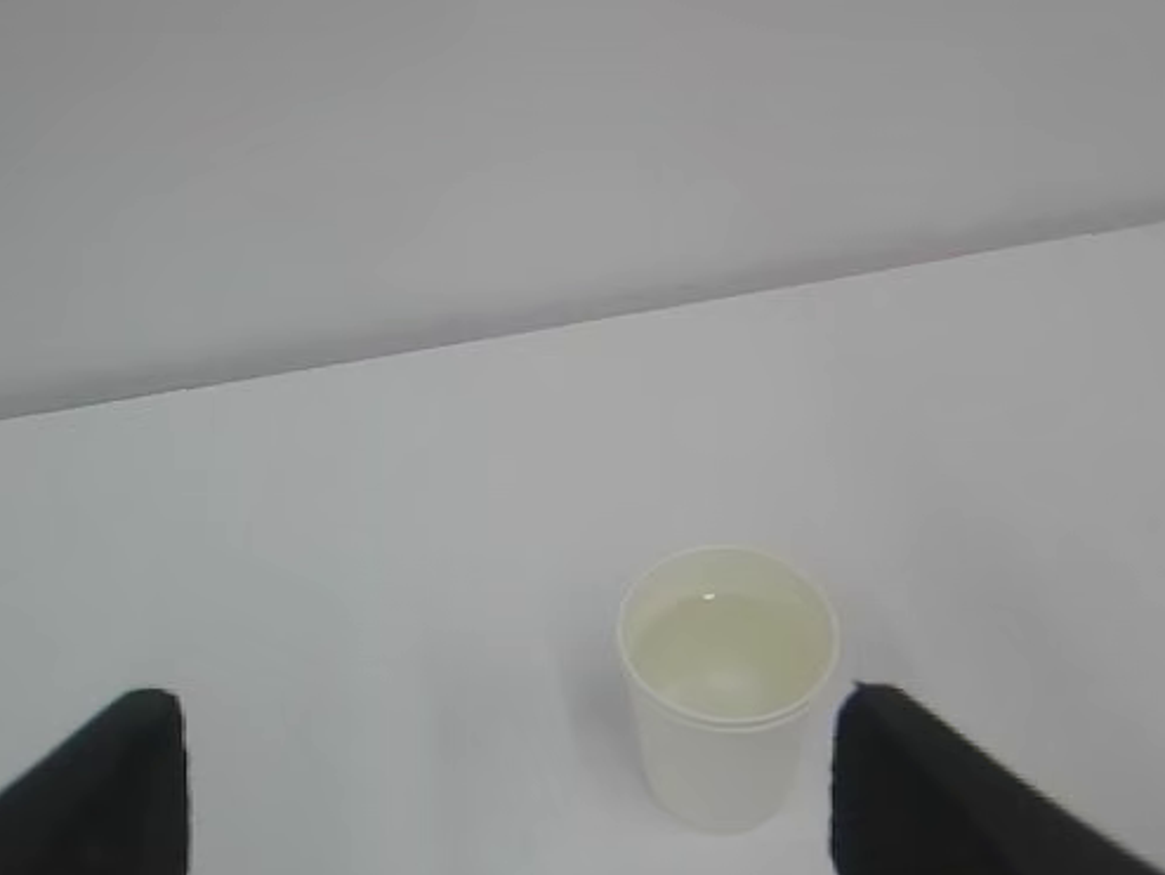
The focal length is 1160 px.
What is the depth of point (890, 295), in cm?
64.1
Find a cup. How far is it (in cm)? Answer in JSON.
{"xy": [727, 630], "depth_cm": 42.7}
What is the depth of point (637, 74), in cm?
57.1
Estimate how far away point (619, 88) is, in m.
0.575
